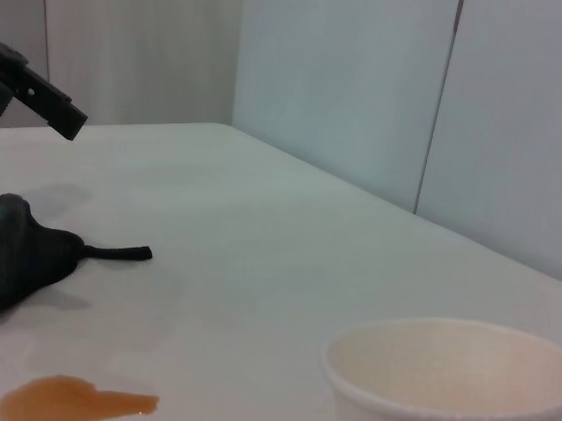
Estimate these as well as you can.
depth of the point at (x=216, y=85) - 45 inches.
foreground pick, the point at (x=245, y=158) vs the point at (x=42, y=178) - The point at (x=42, y=178).
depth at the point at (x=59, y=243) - 16 inches.
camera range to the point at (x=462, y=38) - 21 inches.
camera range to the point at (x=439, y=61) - 22 inches.
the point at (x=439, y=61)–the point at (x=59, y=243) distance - 15 inches.
